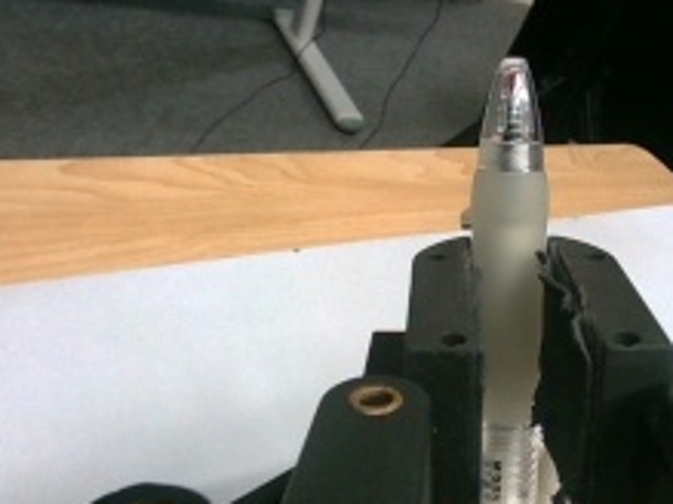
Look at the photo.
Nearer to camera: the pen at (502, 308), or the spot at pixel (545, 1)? pen at (502, 308)
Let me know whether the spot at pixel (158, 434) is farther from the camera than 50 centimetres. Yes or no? No.
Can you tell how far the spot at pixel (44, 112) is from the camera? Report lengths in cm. 134.7
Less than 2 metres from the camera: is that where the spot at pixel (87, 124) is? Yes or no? Yes.
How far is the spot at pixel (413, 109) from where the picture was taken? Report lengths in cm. 175.7
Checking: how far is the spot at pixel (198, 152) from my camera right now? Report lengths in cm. 138.2
